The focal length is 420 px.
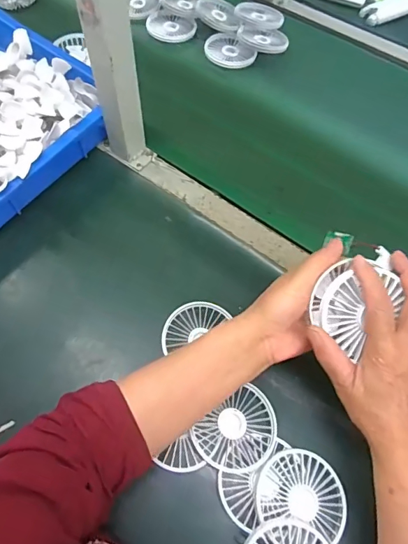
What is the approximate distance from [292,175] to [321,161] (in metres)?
0.052

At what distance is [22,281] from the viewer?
538mm

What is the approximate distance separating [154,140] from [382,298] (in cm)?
50.6

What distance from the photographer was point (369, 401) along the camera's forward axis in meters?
0.383

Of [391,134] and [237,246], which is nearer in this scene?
[237,246]

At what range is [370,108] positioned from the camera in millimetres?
670

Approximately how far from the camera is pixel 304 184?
2.373 ft

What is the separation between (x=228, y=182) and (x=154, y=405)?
461 millimetres

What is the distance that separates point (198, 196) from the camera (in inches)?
22.96

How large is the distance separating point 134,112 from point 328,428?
441mm

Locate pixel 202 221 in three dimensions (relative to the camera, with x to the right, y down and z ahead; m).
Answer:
(-0.003, -0.071, 0.565)

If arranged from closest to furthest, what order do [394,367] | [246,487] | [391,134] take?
[394,367] < [246,487] < [391,134]

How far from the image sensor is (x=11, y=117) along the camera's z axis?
1.645 ft

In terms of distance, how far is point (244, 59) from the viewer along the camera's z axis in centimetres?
70.2

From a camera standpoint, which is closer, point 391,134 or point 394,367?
point 394,367

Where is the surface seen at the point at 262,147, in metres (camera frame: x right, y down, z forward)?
(0.099, -0.219, 0.729)

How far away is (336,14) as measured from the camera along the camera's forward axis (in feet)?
2.477

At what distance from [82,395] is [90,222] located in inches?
9.47

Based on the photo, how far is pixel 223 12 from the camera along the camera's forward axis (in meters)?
0.726

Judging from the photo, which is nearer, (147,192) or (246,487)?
(246,487)

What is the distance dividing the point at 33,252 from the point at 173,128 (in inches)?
13.49

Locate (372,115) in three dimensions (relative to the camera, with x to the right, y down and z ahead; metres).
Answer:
(0.261, -0.250, 0.670)

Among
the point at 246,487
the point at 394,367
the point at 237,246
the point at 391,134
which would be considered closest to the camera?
the point at 394,367
